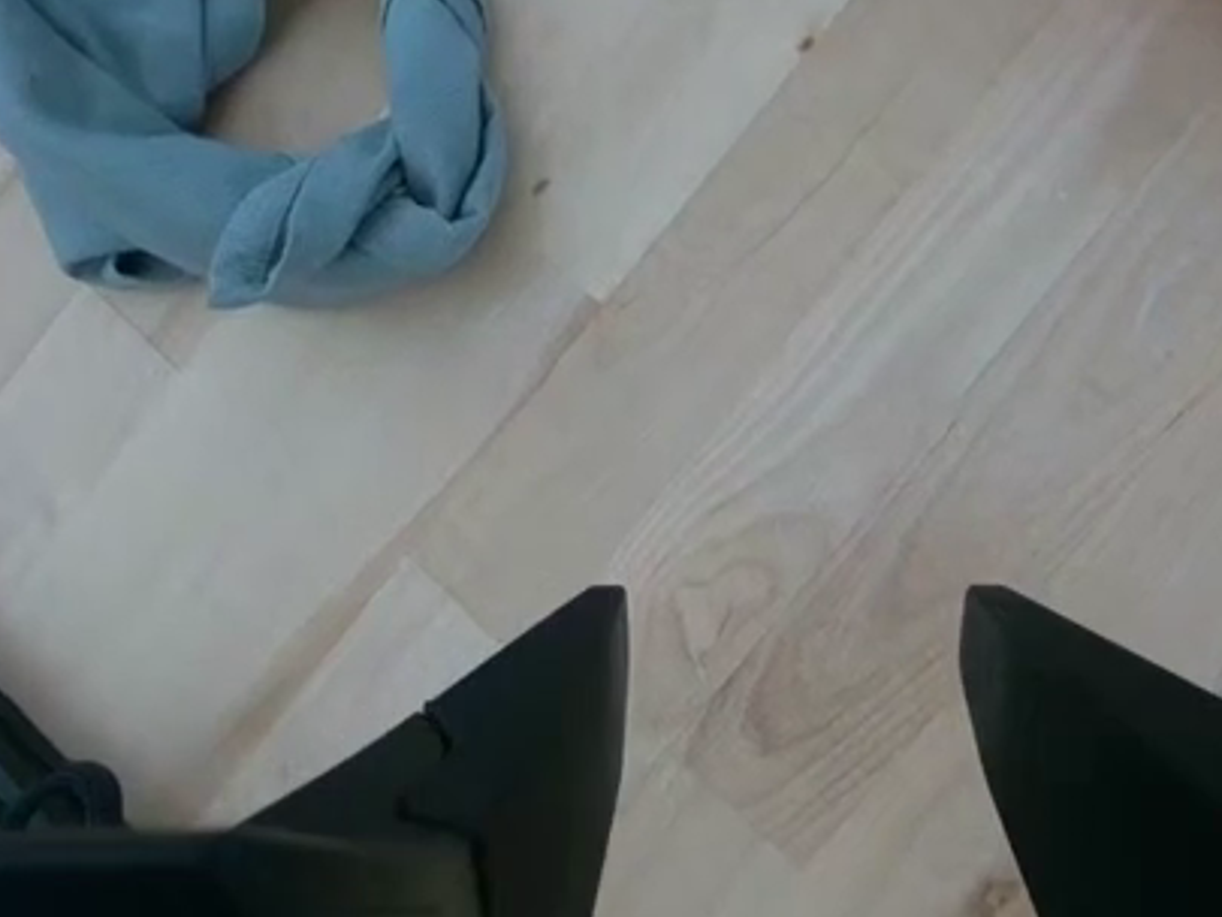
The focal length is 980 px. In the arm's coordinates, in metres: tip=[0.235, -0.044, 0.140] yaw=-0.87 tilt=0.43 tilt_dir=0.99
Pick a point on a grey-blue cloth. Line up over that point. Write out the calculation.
Grey-blue cloth: at (113, 1)
Spot straight below the gripper: (828, 577)
Gap right in the image ≈ -0.202 m
Gap up in the image ≈ 0.164 m
Image right, in the arm's axes = (cos(yaw), sin(yaw)) = (cos(-0.87), sin(-0.87)) = (0.645, -0.764)
Image up, in the arm's axes = (-sin(yaw), cos(yaw)) = (0.764, 0.645)
Move = gap right * image right + gap up * image up = -0.202 * (0.645, -0.764) + 0.164 * (0.764, 0.645) = (-0.005, 0.260) m
Target = tip + move = (0.235, -0.044) + (-0.005, 0.260) = (0.230, 0.216) m
Length of the move = sqrt((-0.005)^2 + 0.260^2) = 0.260 m
Lined up already (within 0.02 m)? 0.260 >= 0.02, so no
